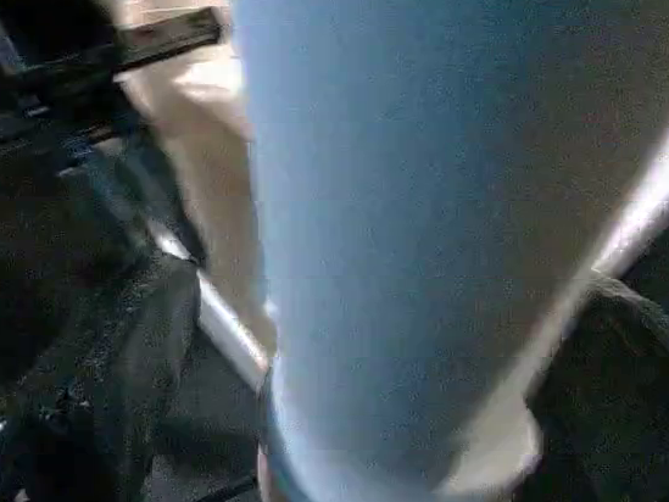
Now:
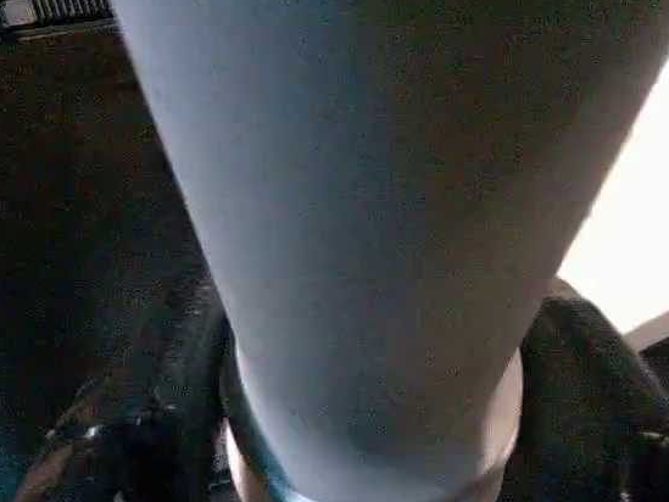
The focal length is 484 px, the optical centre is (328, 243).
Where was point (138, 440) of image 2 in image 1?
on the gripper
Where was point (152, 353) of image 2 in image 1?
on the gripper
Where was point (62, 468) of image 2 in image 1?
on the gripper
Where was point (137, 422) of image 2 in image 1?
on the gripper
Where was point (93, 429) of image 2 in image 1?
on the gripper
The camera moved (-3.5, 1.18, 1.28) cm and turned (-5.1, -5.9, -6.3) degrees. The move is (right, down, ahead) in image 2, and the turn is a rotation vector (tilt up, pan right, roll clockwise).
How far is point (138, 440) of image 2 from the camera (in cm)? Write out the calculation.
In image 1: it moves with the camera, so can't triangulate
Estimated depth ≈ 5.8 cm
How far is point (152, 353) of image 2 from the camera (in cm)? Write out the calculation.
In image 1: it moves with the camera, so can't triangulate
Estimated depth ≈ 6.8 cm
